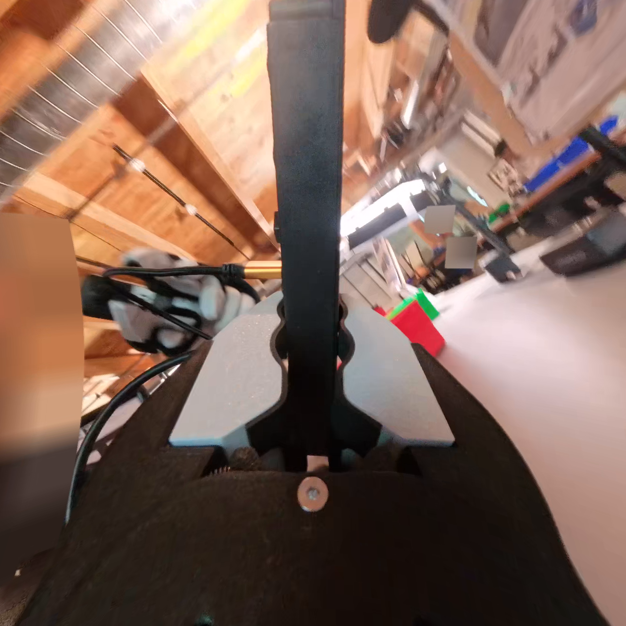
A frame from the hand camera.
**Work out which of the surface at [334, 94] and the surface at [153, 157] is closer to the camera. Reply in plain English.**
Checking the surface at [334, 94] against the surface at [153, 157], the one with less depth is the surface at [334, 94].

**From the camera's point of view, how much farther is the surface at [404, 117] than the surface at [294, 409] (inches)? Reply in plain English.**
Along the optical axis, the surface at [404, 117] is offset behind the surface at [294, 409] by 156.4 inches.

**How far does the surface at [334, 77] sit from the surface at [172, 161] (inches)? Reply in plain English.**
The vector from the surface at [172, 161] to the surface at [334, 77] has a length of 136.8 inches.

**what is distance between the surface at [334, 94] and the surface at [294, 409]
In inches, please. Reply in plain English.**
Straight-line distance, the surface at [334, 94] to the surface at [294, 409]: 4.3 inches.

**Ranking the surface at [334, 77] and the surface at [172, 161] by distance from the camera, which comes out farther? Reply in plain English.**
Of the two, the surface at [334, 77] and the surface at [172, 161], the farther is the surface at [172, 161].

